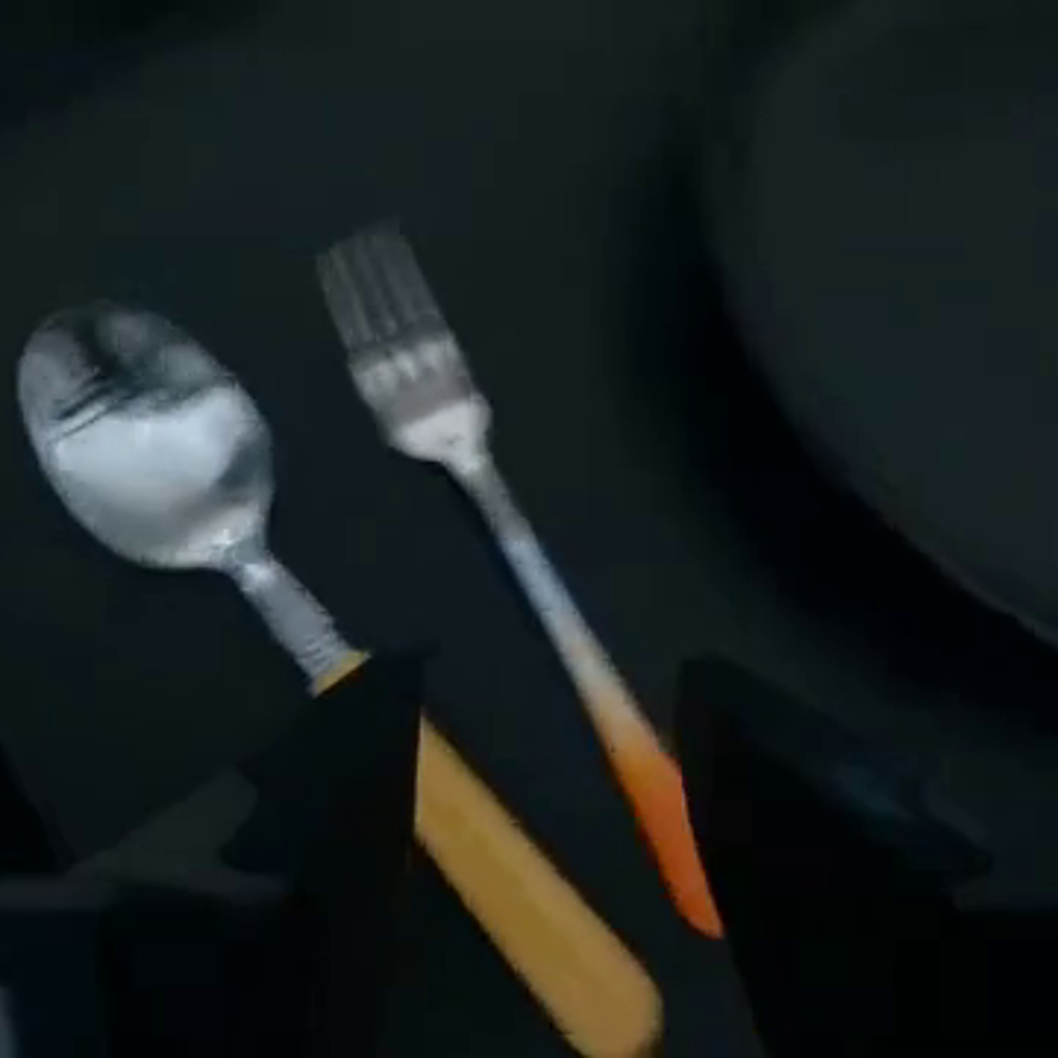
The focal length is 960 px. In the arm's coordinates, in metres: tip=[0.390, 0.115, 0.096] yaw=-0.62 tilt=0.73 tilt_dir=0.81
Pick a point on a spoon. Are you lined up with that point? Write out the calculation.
Spoon: at (163, 474)
Where the gripper would land, going straight down: (482, 786)
Error right in the picture ≈ -0.065 m
Error up in the picture ≈ 0.058 m
Picture right, in the arm's axes = (cos(yaw), sin(yaw)) = (cos(-0.62), sin(-0.62)) = (0.814, -0.581)
Picture up, in the arm's axes = (-sin(yaw), cos(yaw)) = (0.581, 0.814)
Move = error right × picture right + error up × picture up = -0.065 × (0.814, -0.581) + 0.058 × (0.581, 0.814) = (-0.019, 0.085) m
Goal = tip + move = (0.390, 0.115) + (-0.019, 0.085) = (0.371, 0.200) m
Length of the move = √((-0.019)² + 0.085²) = 0.087 m
Lined up (within 0.02 m)? 0.087 ≥ 0.02, so no
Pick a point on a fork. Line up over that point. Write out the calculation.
Fork: at (433, 412)
Where the gripper would land, going straight down: (482, 786)
Error right in the picture ≈ -0.011 m
Error up in the picture ≈ 0.077 m
Picture right, in the arm's axes = (cos(yaw), sin(yaw)) = (cos(-0.62), sin(-0.62)) = (0.814, -0.581)
Picture up, in the arm's axes = (-sin(yaw), cos(yaw)) = (0.581, 0.814)
Move = error right × picture right + error up × picture up = -0.011 × (0.814, -0.581) + 0.077 × (0.581, 0.814) = (0.036, 0.069) m
Goal = tip + move = (0.390, 0.115) + (0.036, 0.069) = (0.426, 0.184) m
Length of the move = √(0.036² + 0.069²) = 0.078 m
Lined up before moving (within 0.02 m)? 0.078 ≥ 0.02, so no
